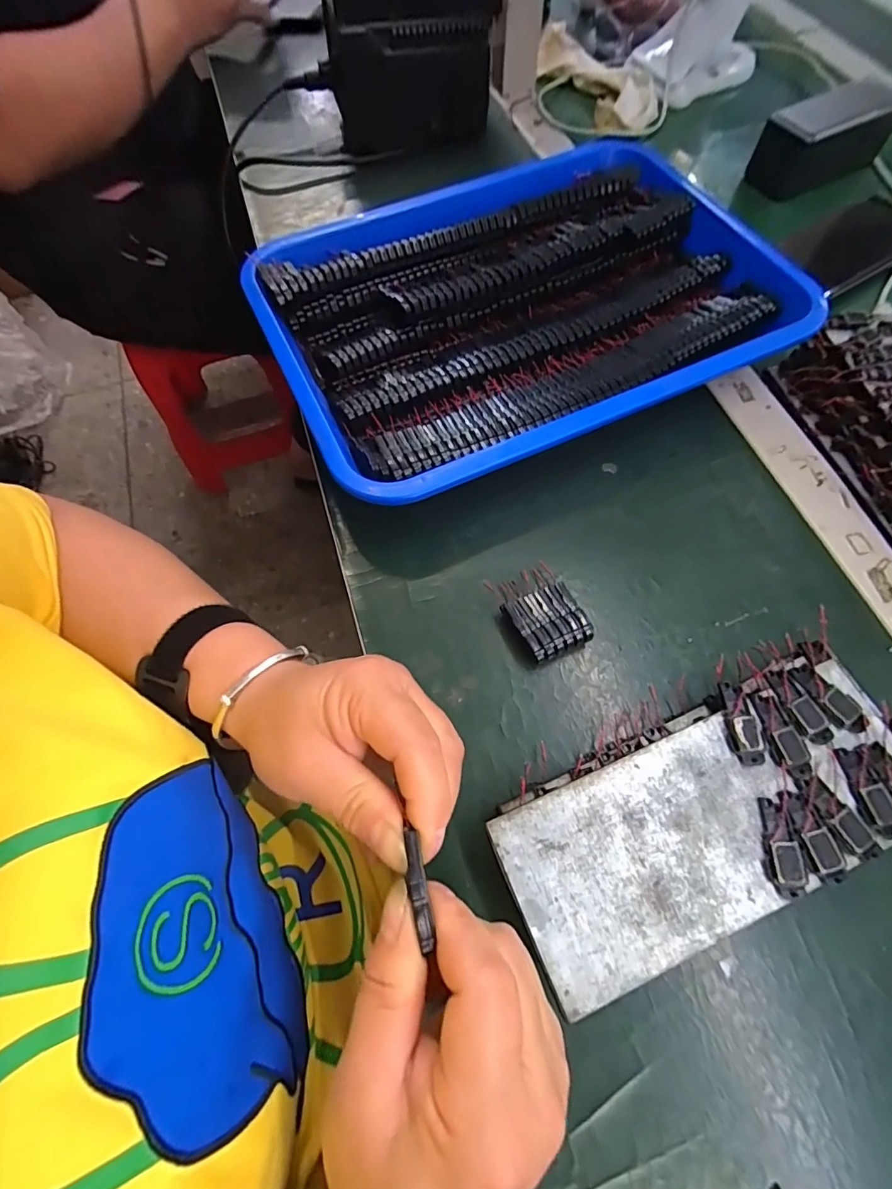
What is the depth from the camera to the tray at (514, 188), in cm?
36.8
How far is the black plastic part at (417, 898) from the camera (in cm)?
16.9
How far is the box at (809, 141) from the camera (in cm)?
45.6
